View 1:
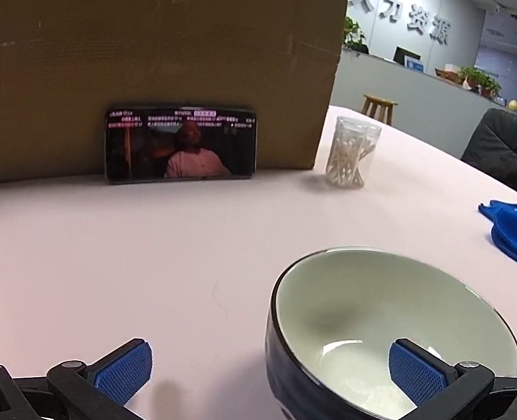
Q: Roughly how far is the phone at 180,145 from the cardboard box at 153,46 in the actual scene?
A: 104 millimetres
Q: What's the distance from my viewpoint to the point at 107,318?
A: 182 millimetres
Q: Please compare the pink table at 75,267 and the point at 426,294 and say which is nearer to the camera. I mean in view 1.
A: the point at 426,294
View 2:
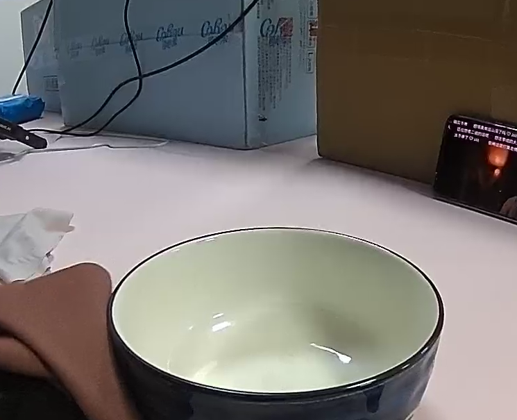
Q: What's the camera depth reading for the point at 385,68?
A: 492 millimetres
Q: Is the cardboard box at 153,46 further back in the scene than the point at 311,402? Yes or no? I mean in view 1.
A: yes
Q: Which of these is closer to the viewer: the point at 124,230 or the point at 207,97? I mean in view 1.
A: the point at 124,230
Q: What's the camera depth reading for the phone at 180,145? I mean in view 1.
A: 358 millimetres
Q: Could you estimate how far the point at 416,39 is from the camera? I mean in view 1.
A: 3903 millimetres
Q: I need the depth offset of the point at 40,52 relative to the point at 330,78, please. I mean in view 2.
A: 555 millimetres
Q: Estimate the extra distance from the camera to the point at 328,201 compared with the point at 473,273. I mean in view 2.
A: 130 millimetres
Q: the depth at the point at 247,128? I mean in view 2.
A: 618 millimetres
